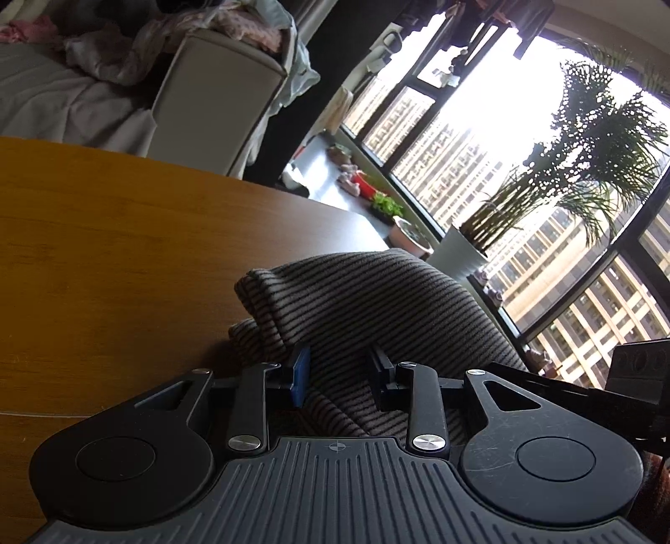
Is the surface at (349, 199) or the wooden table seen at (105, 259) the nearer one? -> The wooden table seen at (105, 259)
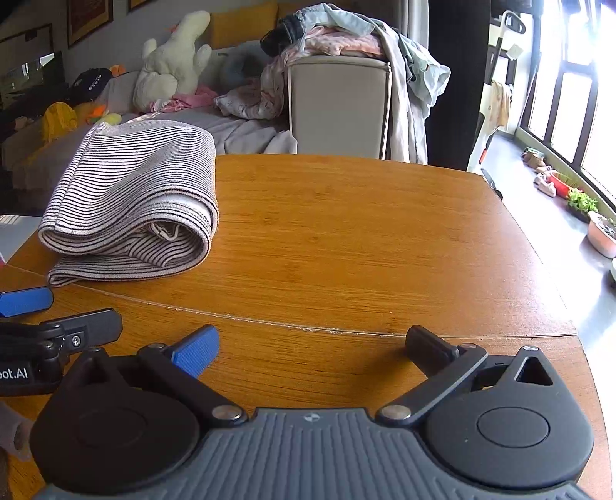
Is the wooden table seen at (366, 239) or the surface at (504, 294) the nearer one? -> The surface at (504, 294)
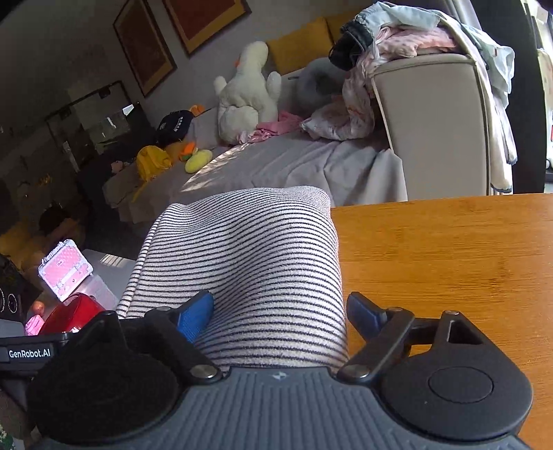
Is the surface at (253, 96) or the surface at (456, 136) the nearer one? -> The surface at (456, 136)
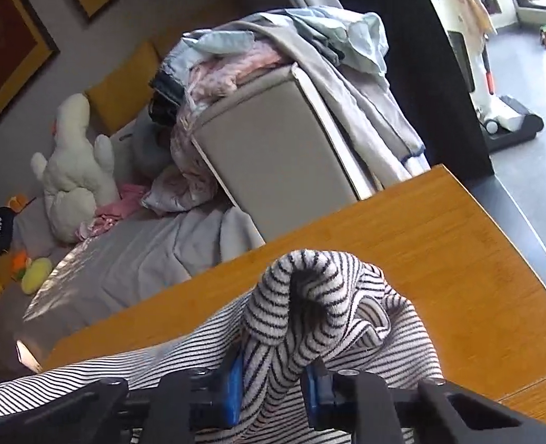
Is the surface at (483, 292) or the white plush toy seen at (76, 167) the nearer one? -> The surface at (483, 292)
